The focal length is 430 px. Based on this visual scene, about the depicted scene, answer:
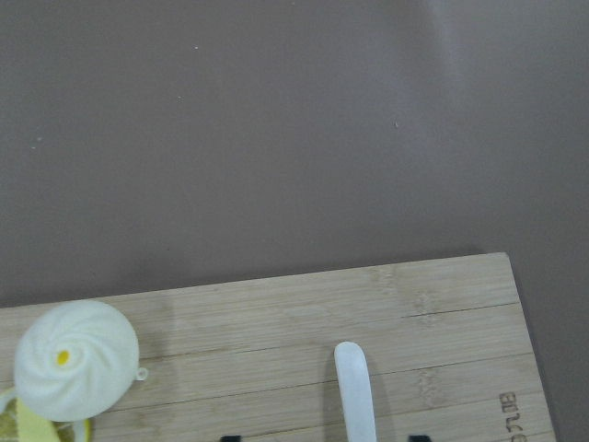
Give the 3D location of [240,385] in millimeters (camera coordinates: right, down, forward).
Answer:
(-31, 91, 241)

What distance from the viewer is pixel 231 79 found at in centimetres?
31.6

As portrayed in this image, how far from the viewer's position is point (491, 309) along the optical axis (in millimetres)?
268

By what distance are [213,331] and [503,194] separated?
222 millimetres

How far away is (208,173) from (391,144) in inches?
5.23

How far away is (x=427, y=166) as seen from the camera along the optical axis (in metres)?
0.31

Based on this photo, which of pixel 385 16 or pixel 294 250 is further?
pixel 385 16

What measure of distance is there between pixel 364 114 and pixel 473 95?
0.09 m

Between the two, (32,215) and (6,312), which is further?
(32,215)

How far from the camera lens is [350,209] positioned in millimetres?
294

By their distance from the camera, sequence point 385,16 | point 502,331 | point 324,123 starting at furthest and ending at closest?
1. point 385,16
2. point 324,123
3. point 502,331

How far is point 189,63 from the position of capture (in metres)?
0.32

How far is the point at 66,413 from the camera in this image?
203mm

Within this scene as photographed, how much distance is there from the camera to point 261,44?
32.7 centimetres

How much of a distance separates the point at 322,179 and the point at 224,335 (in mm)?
124

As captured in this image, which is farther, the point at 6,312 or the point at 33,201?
the point at 33,201

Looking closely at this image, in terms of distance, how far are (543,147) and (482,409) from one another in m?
0.20

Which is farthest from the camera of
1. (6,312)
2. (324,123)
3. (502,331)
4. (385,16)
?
(385,16)

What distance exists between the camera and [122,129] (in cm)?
29.7

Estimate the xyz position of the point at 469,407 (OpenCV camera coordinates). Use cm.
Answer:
(10.2, 10.7, 24.9)

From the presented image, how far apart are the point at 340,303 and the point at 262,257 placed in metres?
0.06

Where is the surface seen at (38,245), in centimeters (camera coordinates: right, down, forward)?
(-16.1, 1.4, 26.9)

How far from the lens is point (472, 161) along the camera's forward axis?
1.027ft
